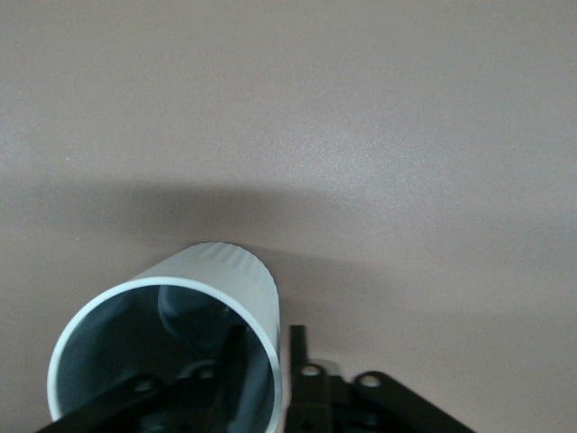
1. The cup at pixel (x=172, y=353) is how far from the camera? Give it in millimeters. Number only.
200
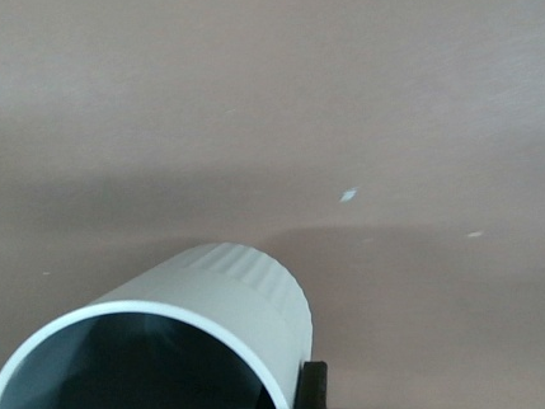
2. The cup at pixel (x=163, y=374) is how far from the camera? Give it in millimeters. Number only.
214
